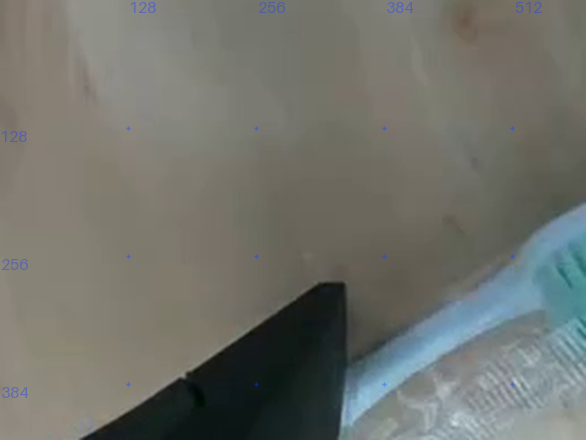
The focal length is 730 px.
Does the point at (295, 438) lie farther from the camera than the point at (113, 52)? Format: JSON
{"value": false}

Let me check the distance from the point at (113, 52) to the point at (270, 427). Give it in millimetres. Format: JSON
{"value_mm": 59}

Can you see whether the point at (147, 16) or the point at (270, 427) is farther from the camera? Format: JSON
{"value": "point at (147, 16)"}

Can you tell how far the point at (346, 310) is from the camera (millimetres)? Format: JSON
{"value_mm": 102}

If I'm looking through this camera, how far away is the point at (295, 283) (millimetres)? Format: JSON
{"value_mm": 104}

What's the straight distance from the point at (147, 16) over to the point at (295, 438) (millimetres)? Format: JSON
{"value_mm": 59}

